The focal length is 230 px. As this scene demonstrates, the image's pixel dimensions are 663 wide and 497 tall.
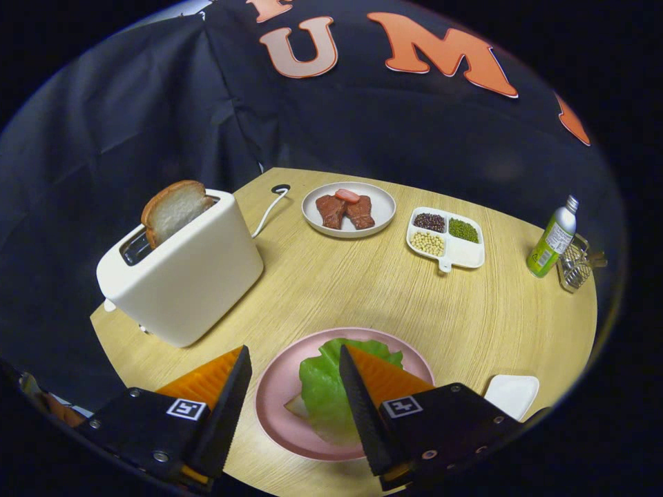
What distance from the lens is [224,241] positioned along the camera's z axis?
0.258 meters

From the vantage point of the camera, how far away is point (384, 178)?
29.17 inches

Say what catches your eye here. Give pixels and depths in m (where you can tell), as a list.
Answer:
- wire holder [576,266]
- divided tray [445,237]: 0.389 m
- pink plate [277,393]: 0.200 m
- leafy greens [324,386]
- green bottle [552,237]
- white plate [349,208]: 0.476 m

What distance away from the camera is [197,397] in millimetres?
63

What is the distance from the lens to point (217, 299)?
0.275m

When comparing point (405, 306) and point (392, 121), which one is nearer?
point (405, 306)

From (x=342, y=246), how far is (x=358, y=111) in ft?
1.771

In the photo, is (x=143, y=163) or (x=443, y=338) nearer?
(x=443, y=338)

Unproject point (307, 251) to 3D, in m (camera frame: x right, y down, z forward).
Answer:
(-0.042, 0.006, 0.406)

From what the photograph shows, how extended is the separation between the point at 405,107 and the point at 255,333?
0.716 metres

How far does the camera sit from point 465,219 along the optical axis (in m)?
0.440

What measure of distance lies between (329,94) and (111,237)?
0.963m

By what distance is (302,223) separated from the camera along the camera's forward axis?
476mm

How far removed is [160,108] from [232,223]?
32.90 inches

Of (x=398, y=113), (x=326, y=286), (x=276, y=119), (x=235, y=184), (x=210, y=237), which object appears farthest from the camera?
(x=235, y=184)

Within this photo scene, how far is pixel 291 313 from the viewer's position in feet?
1.011

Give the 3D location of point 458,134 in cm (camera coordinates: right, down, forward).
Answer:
(36.5, -35.6, 47.7)

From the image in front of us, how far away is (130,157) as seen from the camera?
1.662 feet
